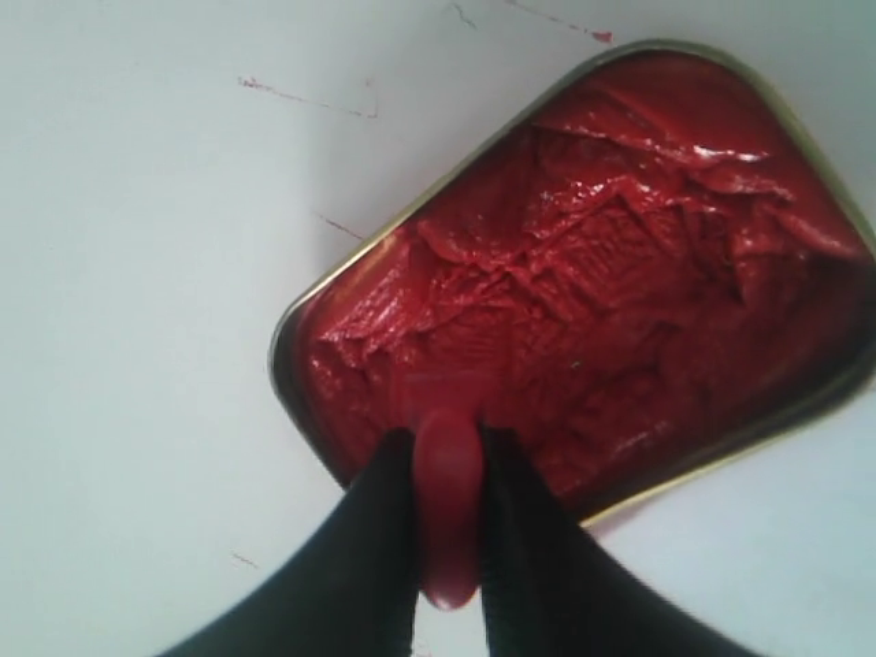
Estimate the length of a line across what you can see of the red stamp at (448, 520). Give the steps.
Physical span ~ 3.1 cm
Opposite edges: (448, 407), (448, 609)
Apparent span = 609 - 407 = 202 px
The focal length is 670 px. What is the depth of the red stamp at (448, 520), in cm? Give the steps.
Distance from the camera = focal length * physical span / apparent span = 670 * 3.1 / 202 = 10.3 cm
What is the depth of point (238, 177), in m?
0.193
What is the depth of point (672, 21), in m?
0.139
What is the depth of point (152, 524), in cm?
25.5
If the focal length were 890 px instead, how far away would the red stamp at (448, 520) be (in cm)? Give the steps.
Distance from the camera = focal length * physical span / apparent span = 890 * 3.1 / 202 = 13.7 cm
